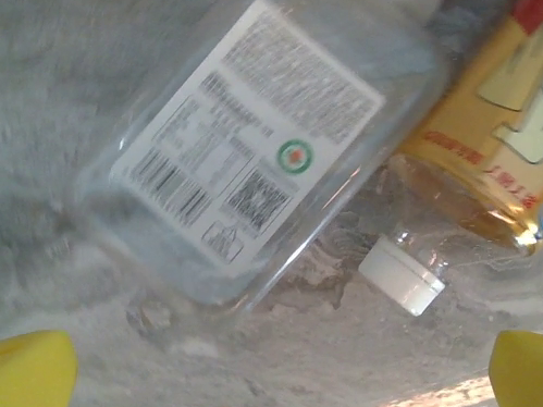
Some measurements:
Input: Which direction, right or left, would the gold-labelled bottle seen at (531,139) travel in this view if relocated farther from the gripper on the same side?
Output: Right
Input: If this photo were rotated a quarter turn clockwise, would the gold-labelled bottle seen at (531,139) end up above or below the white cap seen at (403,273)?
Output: Below
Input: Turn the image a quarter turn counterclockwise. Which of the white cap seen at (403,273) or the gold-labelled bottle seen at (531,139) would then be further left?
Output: The gold-labelled bottle
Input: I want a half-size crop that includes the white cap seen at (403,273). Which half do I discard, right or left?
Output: Left
